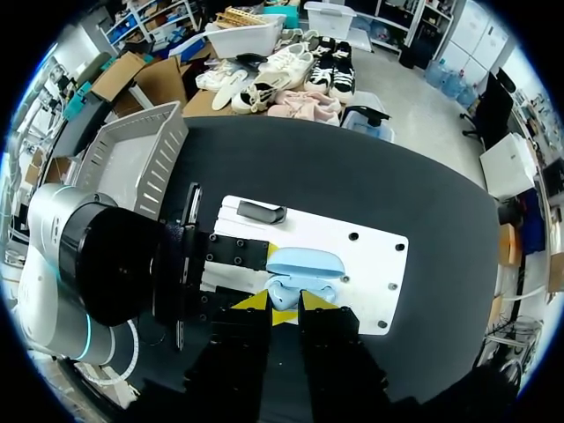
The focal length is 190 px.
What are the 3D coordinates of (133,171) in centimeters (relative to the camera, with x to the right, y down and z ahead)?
(-35.3, -11.6, 31.3)

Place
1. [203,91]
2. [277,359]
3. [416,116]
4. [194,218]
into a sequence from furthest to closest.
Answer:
1. [416,116]
2. [203,91]
3. [277,359]
4. [194,218]

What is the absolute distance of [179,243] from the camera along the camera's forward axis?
0.112 metres

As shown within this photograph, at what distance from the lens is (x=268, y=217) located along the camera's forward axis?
0.242 m

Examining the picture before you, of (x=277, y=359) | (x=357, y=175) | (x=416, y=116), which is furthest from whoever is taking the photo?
(x=416, y=116)

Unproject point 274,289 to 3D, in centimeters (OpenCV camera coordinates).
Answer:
(-0.6, 3.9, 10.1)

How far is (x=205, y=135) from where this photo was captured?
1.043 ft

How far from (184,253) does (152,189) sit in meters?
0.224

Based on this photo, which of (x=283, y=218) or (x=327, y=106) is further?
(x=327, y=106)

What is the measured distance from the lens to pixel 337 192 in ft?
0.912

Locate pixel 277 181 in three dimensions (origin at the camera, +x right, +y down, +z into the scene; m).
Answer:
(-0.014, -0.061, 0.286)

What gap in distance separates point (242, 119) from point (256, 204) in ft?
0.612

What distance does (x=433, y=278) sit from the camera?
23.9 centimetres

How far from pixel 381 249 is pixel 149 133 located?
54.3 cm

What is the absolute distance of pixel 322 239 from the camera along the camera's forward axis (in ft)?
0.836

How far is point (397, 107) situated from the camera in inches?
49.44

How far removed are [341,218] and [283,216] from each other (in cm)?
9.3

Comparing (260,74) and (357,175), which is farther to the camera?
(260,74)

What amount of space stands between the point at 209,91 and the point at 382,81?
1773 millimetres

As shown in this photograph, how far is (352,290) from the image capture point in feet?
0.778

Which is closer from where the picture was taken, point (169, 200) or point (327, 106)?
point (169, 200)

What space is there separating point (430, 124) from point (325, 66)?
142.0 cm

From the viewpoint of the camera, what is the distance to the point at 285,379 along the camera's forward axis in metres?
0.218
